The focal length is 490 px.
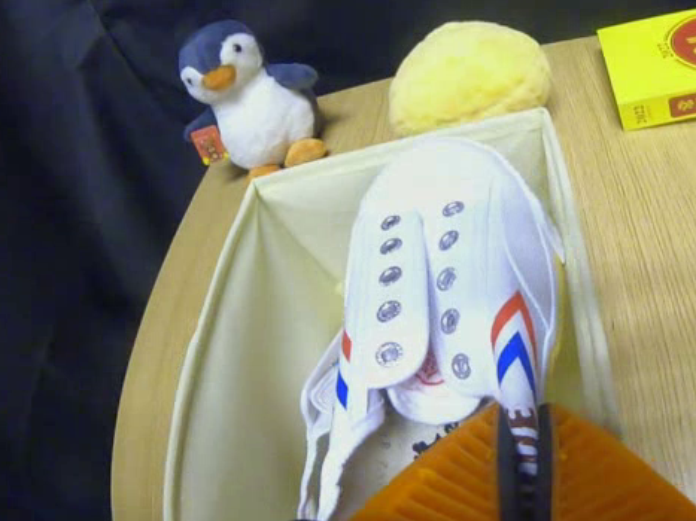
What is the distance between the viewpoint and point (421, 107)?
16.55 inches

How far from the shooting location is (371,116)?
0.616 meters

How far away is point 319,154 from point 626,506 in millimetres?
555

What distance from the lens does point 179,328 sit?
0.543 m

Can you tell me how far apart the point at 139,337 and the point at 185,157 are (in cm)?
58.1

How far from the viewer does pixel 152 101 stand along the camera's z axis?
94.0cm

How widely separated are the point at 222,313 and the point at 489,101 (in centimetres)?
30.1

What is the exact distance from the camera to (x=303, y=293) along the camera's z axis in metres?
0.346

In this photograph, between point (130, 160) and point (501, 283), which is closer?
point (501, 283)

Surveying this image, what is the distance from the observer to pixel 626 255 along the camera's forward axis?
12.63 inches

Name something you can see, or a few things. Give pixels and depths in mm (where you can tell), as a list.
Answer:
- white shoe [444, 292]
- yellow plush ball [468, 75]: 391 mm
- open storage box [234, 352]: 267 mm
- penguin toy [252, 98]: 548 mm

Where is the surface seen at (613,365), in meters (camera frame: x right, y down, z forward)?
(0.164, 0.083, 0.275)

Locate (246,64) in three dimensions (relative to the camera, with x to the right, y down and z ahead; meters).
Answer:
(-0.132, -0.246, 0.518)

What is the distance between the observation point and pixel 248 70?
1.719ft

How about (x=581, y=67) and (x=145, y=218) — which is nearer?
(x=581, y=67)

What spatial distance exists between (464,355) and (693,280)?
244 millimetres

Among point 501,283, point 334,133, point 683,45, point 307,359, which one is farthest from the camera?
point 334,133

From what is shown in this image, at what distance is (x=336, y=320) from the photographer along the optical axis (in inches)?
14.71
